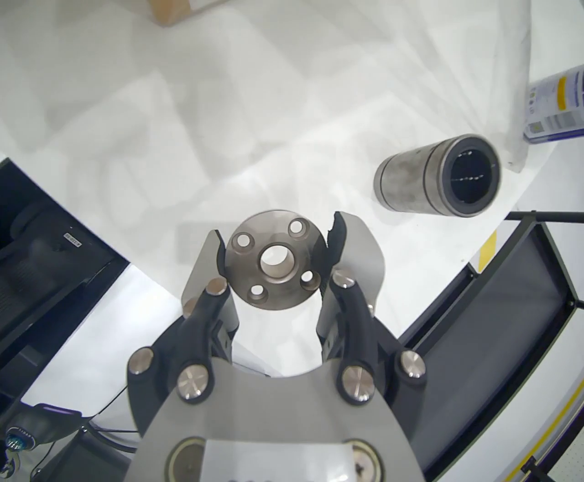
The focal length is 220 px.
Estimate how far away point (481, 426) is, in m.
0.515
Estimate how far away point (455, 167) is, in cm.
14.6
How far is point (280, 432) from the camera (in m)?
0.050
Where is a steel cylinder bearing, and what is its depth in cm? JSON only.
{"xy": [433, 175], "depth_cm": 13.2}
